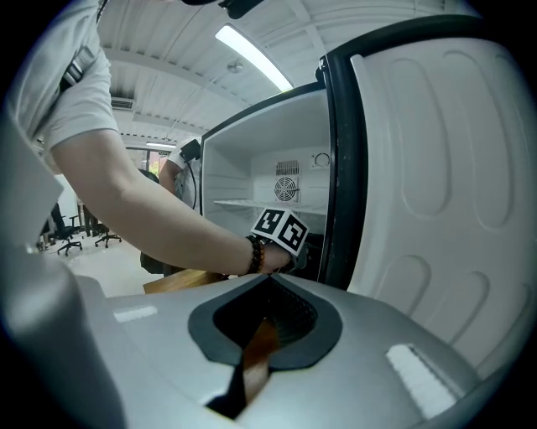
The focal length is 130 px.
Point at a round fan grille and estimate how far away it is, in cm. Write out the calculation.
Location: (286, 188)
Endpoints: (277, 197), (293, 181)
Size in pixels = √((293 − 277)² + (197 − 181)²) = 23 px
Actual size ≈ 7.8 cm
Distance = focal length × actual size ÷ size in pixels = 130 × 7.8 ÷ 23 = 44.1 cm
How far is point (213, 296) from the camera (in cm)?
6.7
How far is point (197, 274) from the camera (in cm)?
39.7
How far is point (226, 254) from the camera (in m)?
0.20
